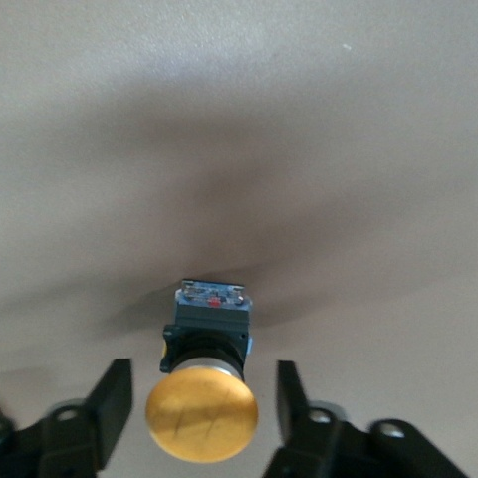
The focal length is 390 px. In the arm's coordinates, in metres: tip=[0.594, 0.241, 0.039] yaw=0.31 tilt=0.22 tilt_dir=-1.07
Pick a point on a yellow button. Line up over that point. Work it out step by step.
Yellow button: at (202, 413)
Spot straight below the gripper: (207, 380)
Offset right in the image ≈ 0.000 m
Offset up in the image ≈ 0.015 m, after correcting for the viewing angle (in raw pixels, the point is below the landing spot)
Image right, in the arm's axes = (cos(yaw), sin(yaw)) = (cos(0.31), sin(0.31)) = (0.952, 0.305)
Image up, in the arm's axes = (-sin(yaw), cos(yaw)) = (-0.305, 0.952)
Move = offset right × image right + offset up × image up = 0.000 × (0.952, 0.305) + 0.015 × (-0.305, 0.952) = (-0.005, 0.014) m
Target = tip + move = (0.594, 0.241) + (-0.005, 0.014) = (0.589, 0.255) m
Distance to move = √((-0.005)² + 0.014²) = 0.015 m
Lined up already (within 0.02 m)? 0.015 < 0.02, so yes
